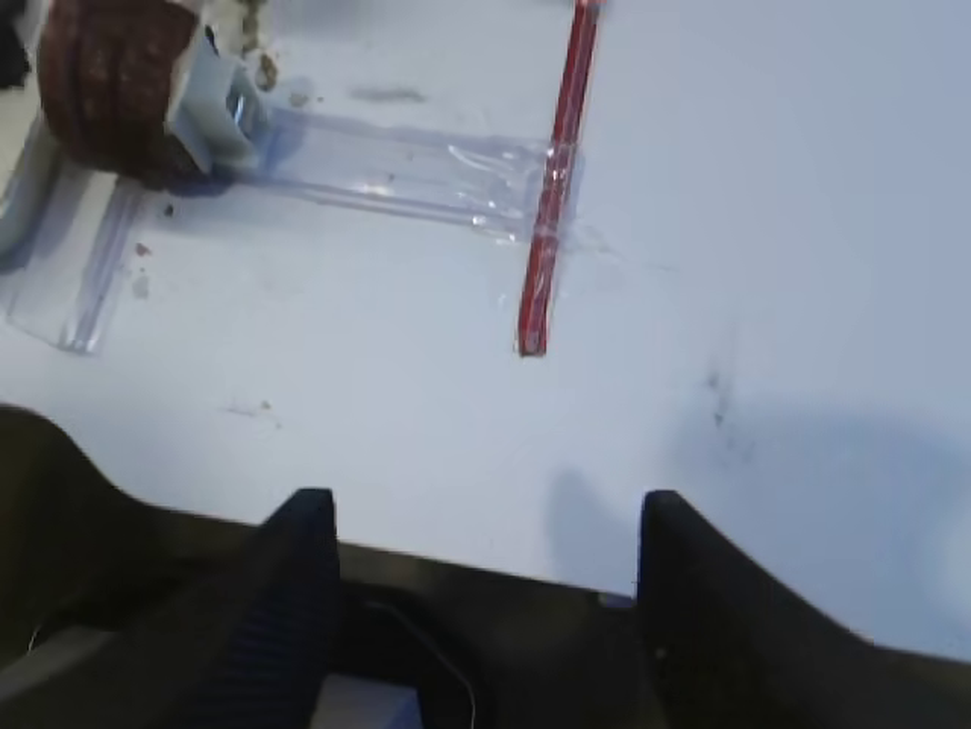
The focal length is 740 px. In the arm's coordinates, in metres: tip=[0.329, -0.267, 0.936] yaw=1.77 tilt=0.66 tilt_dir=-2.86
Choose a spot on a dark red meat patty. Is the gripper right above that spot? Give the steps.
Dark red meat patty: at (114, 78)
Spot straight below the gripper: (511, 551)
Error right in the picture ≈ -0.126 m
Error up in the picture ≈ 0.149 m
Picture right, in the arm's axes = (cos(yaw), sin(yaw)) = (cos(1.77), sin(1.77)) = (-0.198, 0.980)
Picture up, in the arm's axes = (-sin(yaw), cos(yaw)) = (-0.980, -0.198)
Move = error right × picture right + error up × picture up = -0.126 × (-0.198, 0.980) + 0.149 × (-0.980, -0.198) = (-0.121, -0.153) m
New position = tip + move = (0.329, -0.267) + (-0.121, -0.153) = (0.208, -0.420) m
Length of the move = √((-0.121)² + (-0.153)²) = 0.195 m
Lined up (within 0.02 m)? 0.195 ≥ 0.02, so no
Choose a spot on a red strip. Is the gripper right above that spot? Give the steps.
Red strip: at (554, 183)
Spot straight below the gripper: (511, 551)
Error right in the picture ≈ 0.018 m
Error up in the picture ≈ 0.140 m
Picture right, in the arm's axes = (cos(yaw), sin(yaw)) = (cos(1.77), sin(1.77)) = (-0.198, 0.980)
Picture up, in the arm's axes = (-sin(yaw), cos(yaw)) = (-0.980, -0.198)
Move = error right × picture right + error up × picture up = 0.018 × (-0.198, 0.980) + 0.140 × (-0.980, -0.198) = (-0.141, -0.010) m
New position = tip + move = (0.329, -0.267) + (-0.141, -0.010) = (0.188, -0.277) m
Length of the move = √((-0.141)² + (-0.010)²) = 0.141 m
Lined up (within 0.02 m)? 0.141 ≥ 0.02, so no
